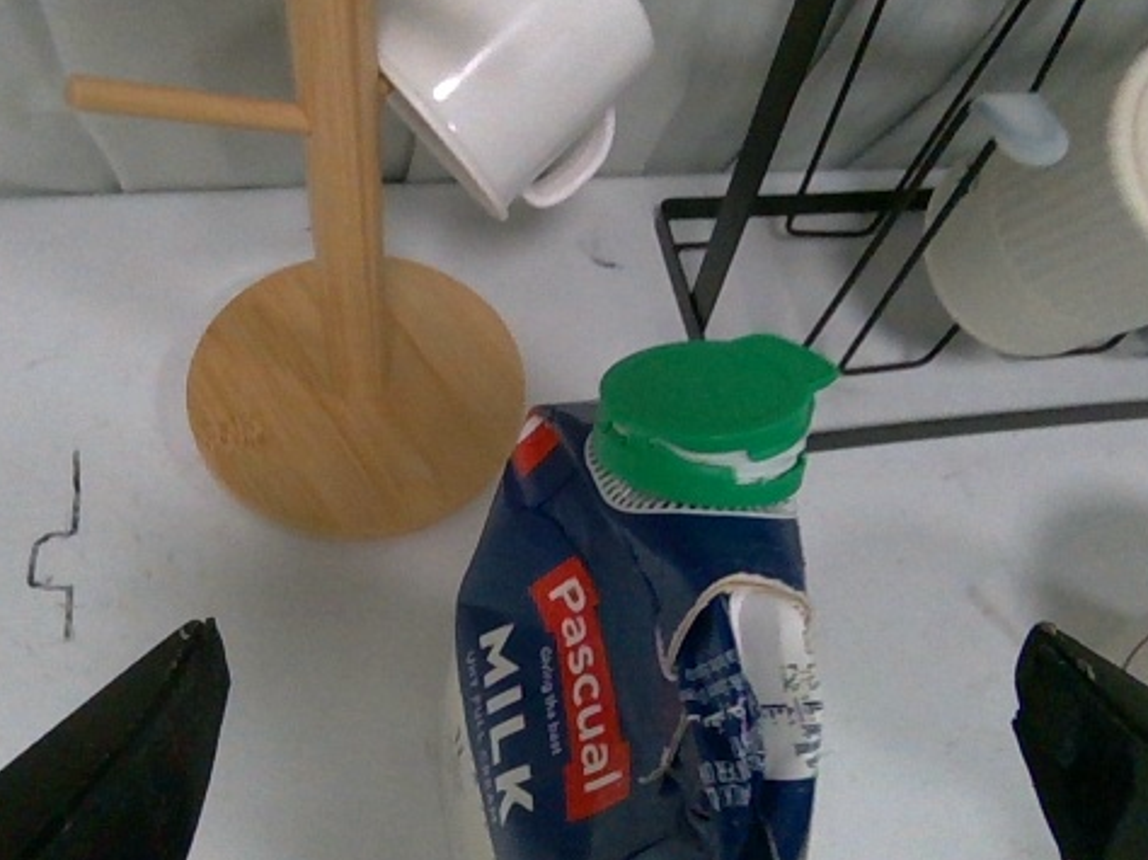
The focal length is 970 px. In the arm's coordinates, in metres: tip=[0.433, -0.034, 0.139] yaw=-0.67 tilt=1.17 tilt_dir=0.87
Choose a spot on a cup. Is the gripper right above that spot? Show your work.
Cup: at (512, 37)
Where the gripper would land: (504, 857)
Gap right in the image ≈ -0.006 m
Gap up in the image ≈ 0.193 m
Image right, in the arm's axes = (cos(yaw), sin(yaw)) = (cos(-0.67), sin(-0.67)) = (0.784, -0.621)
Image up, in the arm's axes = (-sin(yaw), cos(yaw)) = (0.621, 0.784)
Move = gap right * image right + gap up * image up = -0.006 * (0.784, -0.621) + 0.193 * (0.621, 0.784) = (0.115, 0.155) m
Goal = tip + move = (0.433, -0.034) + (0.115, 0.155) = (0.548, 0.121) m
Distance to move = sqrt(0.115^2 + 0.155^2) = 0.193 m
Lined up (within 0.02 m)? 0.193 >= 0.02, so no
